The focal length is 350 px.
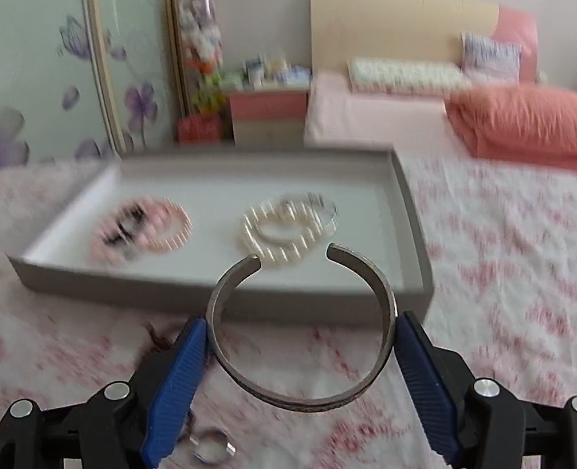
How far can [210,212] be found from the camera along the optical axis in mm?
326

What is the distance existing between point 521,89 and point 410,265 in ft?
3.986

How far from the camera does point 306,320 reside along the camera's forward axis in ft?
0.691

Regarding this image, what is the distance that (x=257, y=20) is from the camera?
6.266 feet

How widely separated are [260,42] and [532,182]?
2.056 m

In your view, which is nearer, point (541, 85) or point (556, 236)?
point (556, 236)

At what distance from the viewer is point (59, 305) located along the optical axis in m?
0.238

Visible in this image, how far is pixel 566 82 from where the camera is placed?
1.805 meters

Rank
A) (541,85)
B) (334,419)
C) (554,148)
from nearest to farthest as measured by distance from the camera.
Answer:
(334,419) → (554,148) → (541,85)

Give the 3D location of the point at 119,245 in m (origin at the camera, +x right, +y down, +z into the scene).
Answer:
(-0.144, 0.009, 0.277)

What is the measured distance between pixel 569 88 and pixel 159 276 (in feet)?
9.460

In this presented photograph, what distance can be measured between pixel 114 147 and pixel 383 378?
1.703 metres

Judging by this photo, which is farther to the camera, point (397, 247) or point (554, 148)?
point (554, 148)

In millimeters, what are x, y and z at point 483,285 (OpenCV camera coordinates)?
(144, 39, 232)

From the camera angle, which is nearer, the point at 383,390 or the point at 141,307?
the point at 383,390

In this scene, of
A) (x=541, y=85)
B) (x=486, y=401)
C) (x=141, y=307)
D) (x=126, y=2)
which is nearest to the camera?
(x=486, y=401)

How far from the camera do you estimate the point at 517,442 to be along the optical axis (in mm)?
52

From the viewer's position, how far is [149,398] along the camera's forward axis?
0.247 feet

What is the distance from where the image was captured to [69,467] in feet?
0.447

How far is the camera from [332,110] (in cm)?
146.9

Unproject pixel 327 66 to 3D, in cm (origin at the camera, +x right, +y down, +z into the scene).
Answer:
(22.9, -101.8, 196.6)

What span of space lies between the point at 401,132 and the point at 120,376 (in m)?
1.291

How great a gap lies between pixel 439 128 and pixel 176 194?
1.249 metres
